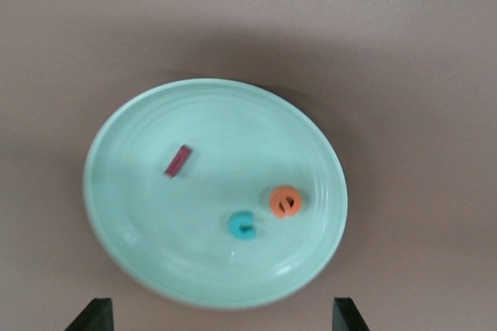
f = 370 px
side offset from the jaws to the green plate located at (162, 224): Left 6.2 cm
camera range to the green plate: 31.5 cm
